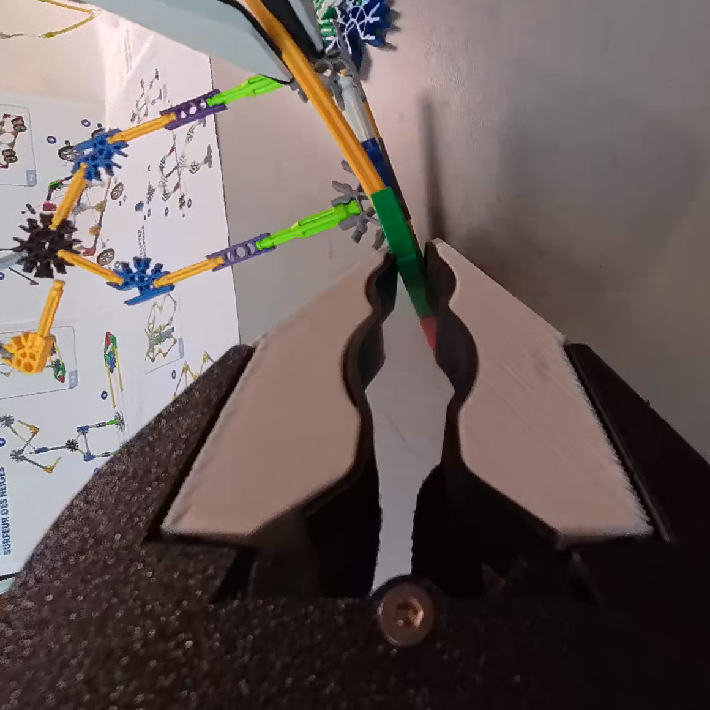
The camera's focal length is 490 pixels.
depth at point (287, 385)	9.0 cm
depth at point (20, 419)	42.9 cm
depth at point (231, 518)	7.1 cm
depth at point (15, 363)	22.5 cm
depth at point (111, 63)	44.8 cm
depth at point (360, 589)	22.0 cm
